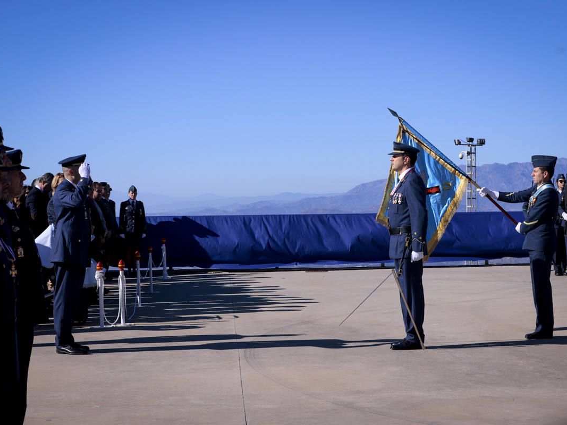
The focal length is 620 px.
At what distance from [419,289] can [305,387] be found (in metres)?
2.13

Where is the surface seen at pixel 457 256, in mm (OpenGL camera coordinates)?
(4982, -1269, -17602)

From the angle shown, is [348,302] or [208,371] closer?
[208,371]

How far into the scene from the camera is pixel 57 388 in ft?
18.2

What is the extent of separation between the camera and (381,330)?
815 centimetres

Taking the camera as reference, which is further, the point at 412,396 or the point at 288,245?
the point at 288,245

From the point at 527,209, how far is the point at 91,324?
20.8 feet

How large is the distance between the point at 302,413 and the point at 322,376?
1.12 meters

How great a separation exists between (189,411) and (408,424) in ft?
5.48

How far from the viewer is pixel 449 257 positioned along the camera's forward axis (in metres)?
17.6

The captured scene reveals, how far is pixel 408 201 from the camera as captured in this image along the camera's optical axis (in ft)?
22.6

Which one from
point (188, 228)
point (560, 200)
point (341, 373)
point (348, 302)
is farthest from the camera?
point (188, 228)

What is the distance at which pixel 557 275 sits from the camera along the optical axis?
14437 mm

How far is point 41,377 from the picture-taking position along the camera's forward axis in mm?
5929

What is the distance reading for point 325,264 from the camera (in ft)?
57.5

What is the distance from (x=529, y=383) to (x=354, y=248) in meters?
12.0

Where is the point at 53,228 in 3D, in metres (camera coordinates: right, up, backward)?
(-3.06, -0.22, -8.32)

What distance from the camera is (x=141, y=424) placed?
14.8 feet

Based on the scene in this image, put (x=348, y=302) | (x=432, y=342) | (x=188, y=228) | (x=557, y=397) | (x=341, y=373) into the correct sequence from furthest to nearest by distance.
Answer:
(x=188, y=228)
(x=348, y=302)
(x=432, y=342)
(x=341, y=373)
(x=557, y=397)

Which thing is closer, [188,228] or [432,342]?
[432,342]

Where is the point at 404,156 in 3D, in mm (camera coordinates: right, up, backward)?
(1397, 643, -7144)

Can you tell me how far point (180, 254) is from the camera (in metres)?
17.4

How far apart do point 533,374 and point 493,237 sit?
12451mm
